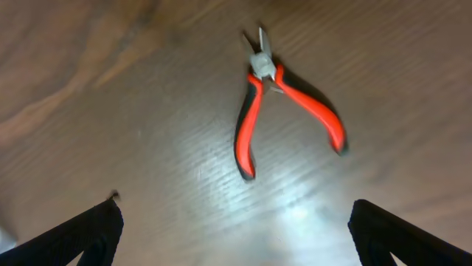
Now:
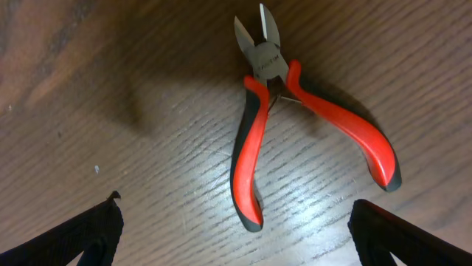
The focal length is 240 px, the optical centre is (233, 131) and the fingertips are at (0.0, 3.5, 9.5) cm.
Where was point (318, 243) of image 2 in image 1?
[293, 192]
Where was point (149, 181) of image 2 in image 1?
[176, 144]
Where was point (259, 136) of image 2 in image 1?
[255, 115]
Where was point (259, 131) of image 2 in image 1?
[255, 112]
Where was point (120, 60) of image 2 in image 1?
[163, 59]
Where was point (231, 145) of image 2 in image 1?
[235, 121]
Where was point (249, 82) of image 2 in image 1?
[250, 77]
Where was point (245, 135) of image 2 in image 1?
[245, 114]
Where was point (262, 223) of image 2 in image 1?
[254, 177]
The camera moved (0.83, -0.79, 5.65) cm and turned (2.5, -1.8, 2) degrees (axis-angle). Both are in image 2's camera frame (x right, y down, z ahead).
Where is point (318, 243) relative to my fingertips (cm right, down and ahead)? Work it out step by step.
Same point in image 1: (293, 192)
Lens distortion: small
With the camera's turn undone = (293, 192) rotated by (-2.5, 1.8, -2) degrees = (304, 202)
Shift in y = 202 - 243 = -41 px
Pixels from centre = 202 - 131 = 71 px
Depth = (focal length × move down - pixels from centre × move ahead) / shift = (240 × (-0.79) - 71 × 5.65) / (-41) = (-189.6 - 401.15) / (-41) = -590.75 / (-41) = 14.4 cm
Right of the camera = (x - centre x) × depth / focal length = (318 - 233) × 14.4 / 240 = 5.1 cm
Down from the camera = (y - centre y) × depth / focal length = (243 - 131) × 14.4 / 240 = 6.7 cm
Offset = (right, down, depth) - fingertips = (5.1, 6.7, 14.4) - (0.0, 3.5, 9.5) = (5.1, 3.2, 4.9) cm
Is that point where the fingertips would close? no
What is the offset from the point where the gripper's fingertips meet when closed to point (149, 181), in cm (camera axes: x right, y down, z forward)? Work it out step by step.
Same point in image 1: (176, 144)
Lens distortion: small
With the camera's turn undone = (176, 144) rotated by (-2.5, 1.8, -2) degrees = (184, 156)
Shift in x = 184 - 149 = 35 px
Pixels from centre = 184 - 233 = -49 px
Depth = (focal length × move right - pixels from centre × move ahead) / shift = (240 × 0.83 - (-49) × 5.65) / 35 = (199.2 - (-276.85)) / 35 = 476.05 / 35 = 13.6 cm
Right of the camera = (x - centre x) × depth / focal length = (149 - 233) × 13.6 / 240 = -4.8 cm
Down from the camera = (y - centre y) × depth / focal length = (181 - 131) × 13.6 / 240 = 2.8 cm
Offset = (right, down, depth) - fingertips = (-4.8, 2.8, 13.6) - (0.0, 3.5, 9.5) = (-4.8, -0.7, 4.1) cm
Is that point where the fingertips would close? no
